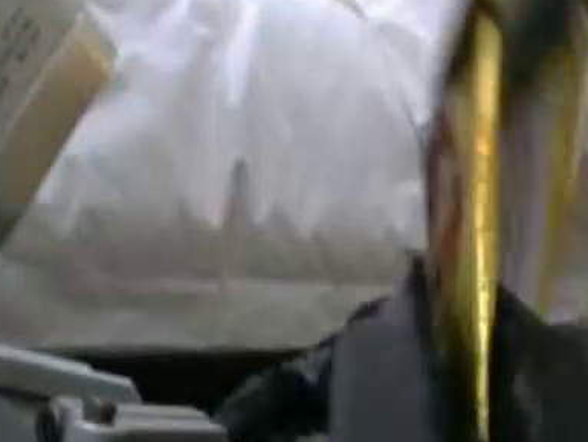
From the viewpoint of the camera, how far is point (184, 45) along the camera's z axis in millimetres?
554

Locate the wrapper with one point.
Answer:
[486,162]

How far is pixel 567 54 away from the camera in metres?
0.140

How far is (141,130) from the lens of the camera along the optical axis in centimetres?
52.4

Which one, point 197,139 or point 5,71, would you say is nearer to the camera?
point 5,71

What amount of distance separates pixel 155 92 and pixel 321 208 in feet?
0.484

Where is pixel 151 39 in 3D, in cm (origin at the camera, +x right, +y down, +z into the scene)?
(-9.5, -9.2, 54.1)

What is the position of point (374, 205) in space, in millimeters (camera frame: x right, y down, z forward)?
(69, -9, 628)

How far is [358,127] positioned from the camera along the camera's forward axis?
0.627 meters

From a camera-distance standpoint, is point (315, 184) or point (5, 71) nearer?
point (5, 71)

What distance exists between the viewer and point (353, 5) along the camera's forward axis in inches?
27.30

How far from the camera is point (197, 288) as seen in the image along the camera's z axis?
570mm

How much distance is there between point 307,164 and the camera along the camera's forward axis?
59.7cm

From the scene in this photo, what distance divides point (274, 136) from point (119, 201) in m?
0.127

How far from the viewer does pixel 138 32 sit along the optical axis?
1.767 feet

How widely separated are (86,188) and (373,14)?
0.986 feet
